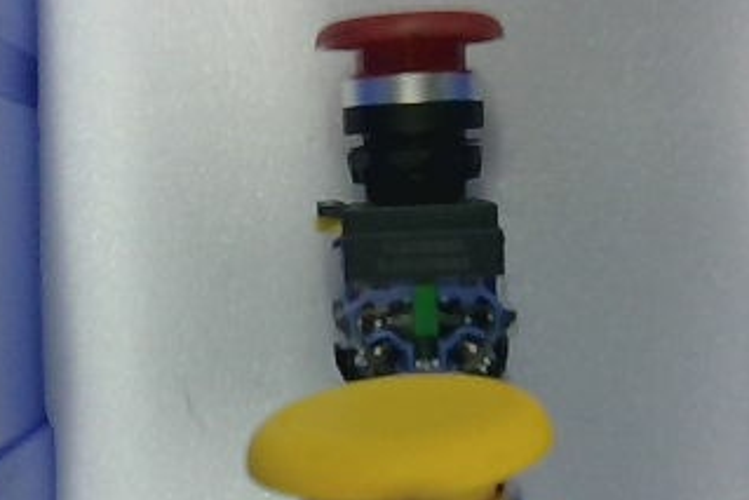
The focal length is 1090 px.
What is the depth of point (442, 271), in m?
0.234
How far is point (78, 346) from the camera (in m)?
0.257
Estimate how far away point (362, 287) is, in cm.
23.5
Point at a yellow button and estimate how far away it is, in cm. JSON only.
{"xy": [395, 440], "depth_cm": 14.3}
